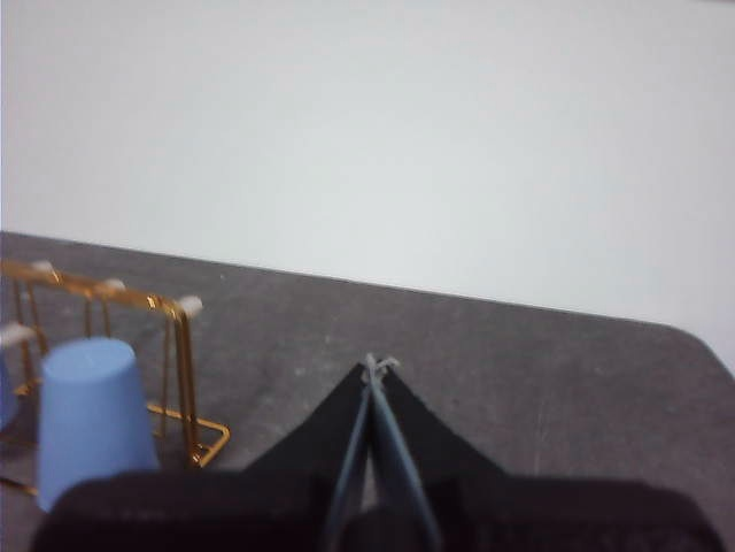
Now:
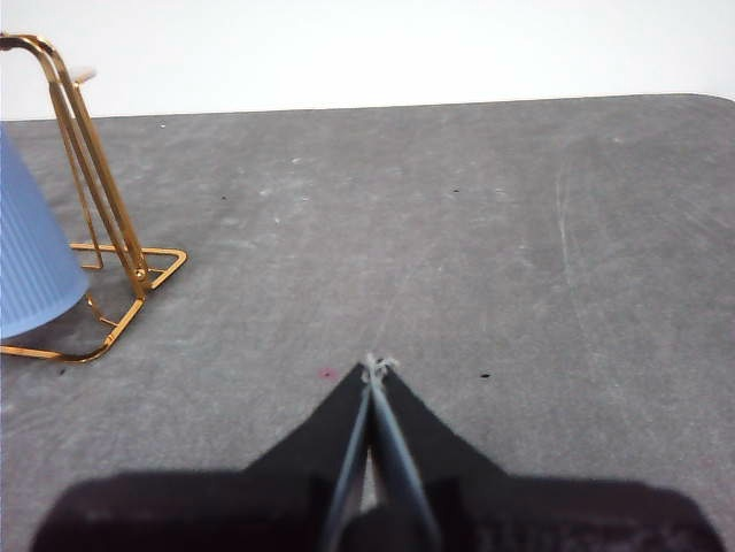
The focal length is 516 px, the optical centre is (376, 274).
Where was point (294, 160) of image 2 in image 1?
[327, 338]
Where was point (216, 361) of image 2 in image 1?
out of view
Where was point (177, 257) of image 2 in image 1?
[222, 433]
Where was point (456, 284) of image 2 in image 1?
hidden
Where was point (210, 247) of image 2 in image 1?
[249, 428]
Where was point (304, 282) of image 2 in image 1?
hidden
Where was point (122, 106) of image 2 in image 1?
[191, 249]
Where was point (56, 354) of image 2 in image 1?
hidden
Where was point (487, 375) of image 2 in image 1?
out of view
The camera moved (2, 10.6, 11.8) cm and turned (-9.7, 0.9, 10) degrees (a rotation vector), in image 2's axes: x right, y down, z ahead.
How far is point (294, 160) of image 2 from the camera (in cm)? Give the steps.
Same point in image 1: (327, 338)
Lens distortion: small
Corrected for the turn = (327, 338) rotated by (9.7, -0.9, -10) degrees = (323, 259)
Parallax in y = 259 − 160 = 99 px
Pixels from centre = 259 − 274 = -15 px
Depth = (focal length × move down − pixels from centre × move ahead) / parallax = (516 × 10.6 − (-15) × 11.8) / 99 = (5469.6 − (-177)) / 99 = 5646.6 / 99 = 57.0 cm
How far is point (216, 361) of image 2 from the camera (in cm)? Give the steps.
Same point in image 1: out of view, so can't triangulate
Estimated depth ≈ 30.8 cm
